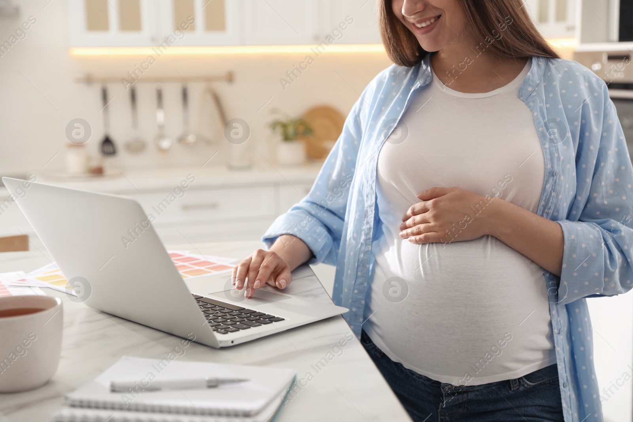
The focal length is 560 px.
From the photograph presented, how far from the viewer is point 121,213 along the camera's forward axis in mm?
645

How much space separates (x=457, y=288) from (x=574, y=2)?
2434mm

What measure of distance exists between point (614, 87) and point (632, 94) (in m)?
0.12

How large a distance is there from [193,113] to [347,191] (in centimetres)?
198

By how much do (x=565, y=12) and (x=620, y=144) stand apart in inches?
84.9

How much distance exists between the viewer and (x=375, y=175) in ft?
3.61

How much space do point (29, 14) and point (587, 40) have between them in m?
2.68

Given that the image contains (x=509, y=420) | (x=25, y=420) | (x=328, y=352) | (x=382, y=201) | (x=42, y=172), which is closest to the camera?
(x=25, y=420)

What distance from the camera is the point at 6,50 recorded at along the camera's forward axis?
2.72 m

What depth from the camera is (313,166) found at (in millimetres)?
2934

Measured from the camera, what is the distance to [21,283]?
99 centimetres

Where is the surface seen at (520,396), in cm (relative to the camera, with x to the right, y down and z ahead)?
(34, 31, 92)

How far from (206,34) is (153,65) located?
388 mm

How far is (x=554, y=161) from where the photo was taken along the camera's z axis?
971mm

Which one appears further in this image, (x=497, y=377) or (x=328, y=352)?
(x=497, y=377)

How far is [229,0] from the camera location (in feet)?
8.80

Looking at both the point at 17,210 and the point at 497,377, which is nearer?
the point at 497,377

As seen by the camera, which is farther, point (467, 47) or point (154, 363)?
point (467, 47)

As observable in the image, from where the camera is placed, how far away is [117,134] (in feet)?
9.59

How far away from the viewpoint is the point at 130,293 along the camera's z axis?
0.77m

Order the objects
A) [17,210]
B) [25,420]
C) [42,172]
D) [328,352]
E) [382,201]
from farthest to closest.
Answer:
[42,172] > [17,210] > [382,201] > [328,352] > [25,420]

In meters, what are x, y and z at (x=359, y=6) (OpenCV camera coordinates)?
(0.22, -1.06, 2.88)

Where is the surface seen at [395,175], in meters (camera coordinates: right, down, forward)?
(0.15, -0.07, 1.06)
